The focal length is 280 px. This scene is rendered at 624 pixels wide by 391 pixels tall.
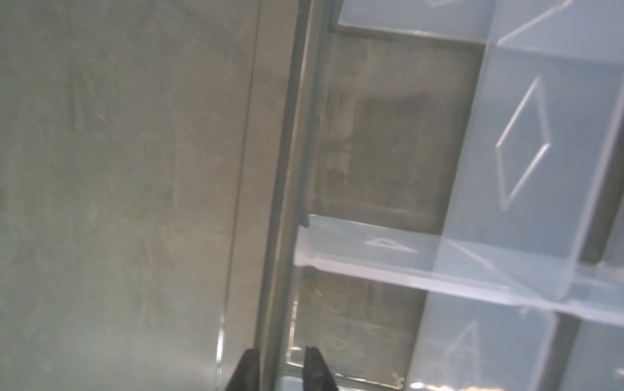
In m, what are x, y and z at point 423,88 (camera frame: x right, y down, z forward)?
(0.045, -0.041, 0.123)

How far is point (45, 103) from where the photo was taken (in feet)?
0.39

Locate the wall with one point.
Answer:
(280,237)

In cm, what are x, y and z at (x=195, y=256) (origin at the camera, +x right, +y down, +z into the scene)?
(-5.7, 2.8, 13.0)

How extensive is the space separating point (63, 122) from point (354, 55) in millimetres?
134

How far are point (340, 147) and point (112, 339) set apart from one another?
14.4 cm

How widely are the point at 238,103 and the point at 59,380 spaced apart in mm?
166

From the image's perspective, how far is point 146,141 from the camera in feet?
0.40

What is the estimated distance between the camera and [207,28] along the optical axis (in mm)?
117

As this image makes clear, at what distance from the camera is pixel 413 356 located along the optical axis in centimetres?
14.0

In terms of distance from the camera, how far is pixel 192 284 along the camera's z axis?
0.13 m

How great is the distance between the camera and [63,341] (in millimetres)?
134

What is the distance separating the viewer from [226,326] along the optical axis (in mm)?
136

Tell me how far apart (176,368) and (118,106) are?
12.3cm

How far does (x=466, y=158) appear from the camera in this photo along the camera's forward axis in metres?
0.13
